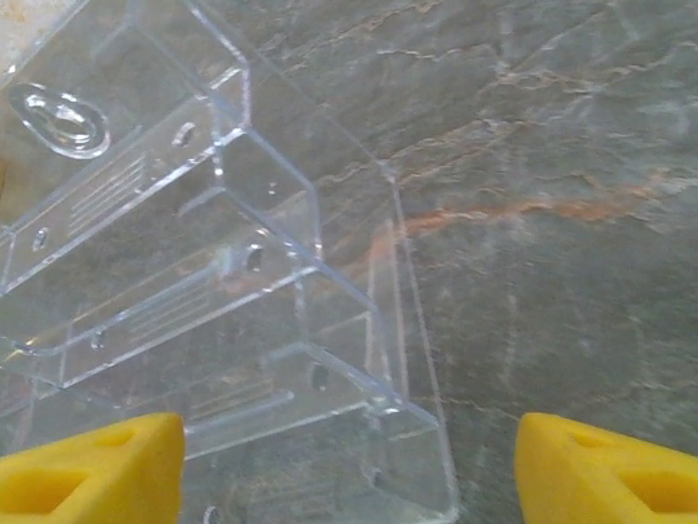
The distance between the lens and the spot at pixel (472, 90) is 0.16m.
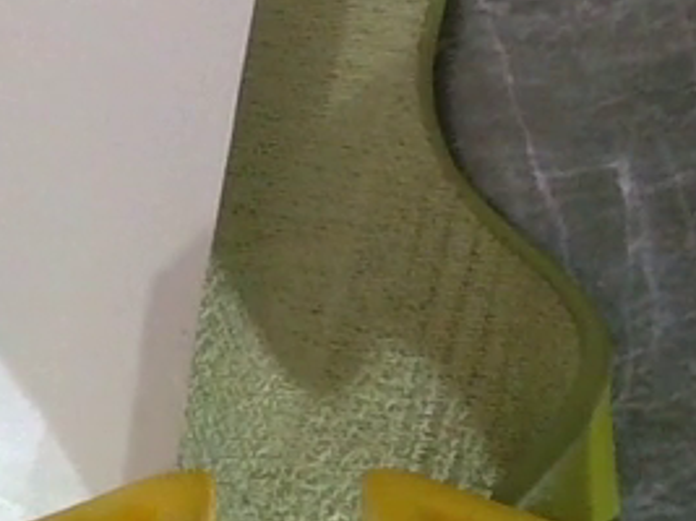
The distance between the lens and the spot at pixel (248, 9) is 0.10m.
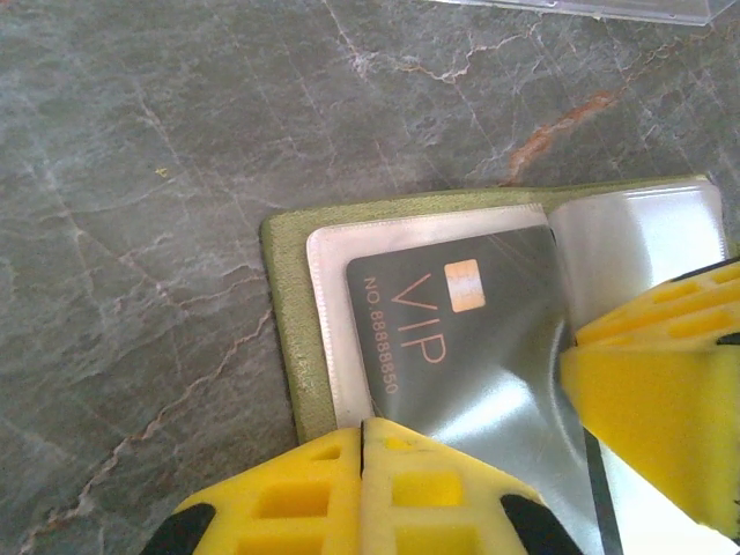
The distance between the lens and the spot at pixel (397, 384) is 0.10m.
